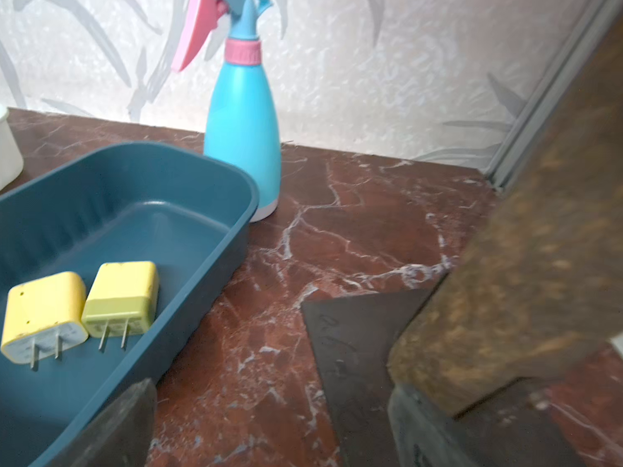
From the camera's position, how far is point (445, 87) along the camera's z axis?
1.434ft

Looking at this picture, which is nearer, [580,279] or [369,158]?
[580,279]

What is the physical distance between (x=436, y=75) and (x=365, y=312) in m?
0.352

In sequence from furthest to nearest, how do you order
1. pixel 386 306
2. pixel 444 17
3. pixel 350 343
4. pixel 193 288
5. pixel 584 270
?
pixel 444 17 > pixel 386 306 > pixel 350 343 > pixel 193 288 > pixel 584 270

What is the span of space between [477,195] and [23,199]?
493 millimetres

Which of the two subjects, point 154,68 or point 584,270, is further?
point 154,68

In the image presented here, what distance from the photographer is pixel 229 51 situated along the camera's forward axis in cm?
21.7

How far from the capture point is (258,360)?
0.638 ft

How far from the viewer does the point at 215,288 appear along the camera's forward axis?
19.8 centimetres

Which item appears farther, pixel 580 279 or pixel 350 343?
pixel 350 343

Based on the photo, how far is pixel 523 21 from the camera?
397 millimetres

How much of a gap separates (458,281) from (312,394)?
0.114 meters

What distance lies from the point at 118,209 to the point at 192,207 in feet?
0.241

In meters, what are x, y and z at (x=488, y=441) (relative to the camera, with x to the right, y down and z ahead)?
(0.106, 0.120, 0.188)

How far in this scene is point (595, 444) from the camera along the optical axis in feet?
0.670

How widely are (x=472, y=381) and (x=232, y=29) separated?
26.1cm

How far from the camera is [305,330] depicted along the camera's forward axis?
0.718ft

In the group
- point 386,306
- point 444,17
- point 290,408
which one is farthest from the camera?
point 444,17

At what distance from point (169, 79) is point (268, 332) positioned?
406 mm

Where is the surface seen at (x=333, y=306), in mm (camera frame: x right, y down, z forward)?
(16, 57, 237)

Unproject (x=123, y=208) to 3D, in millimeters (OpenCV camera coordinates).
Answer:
(-194, -24, 262)

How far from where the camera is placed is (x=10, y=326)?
0.145 metres

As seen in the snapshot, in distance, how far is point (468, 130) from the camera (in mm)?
475
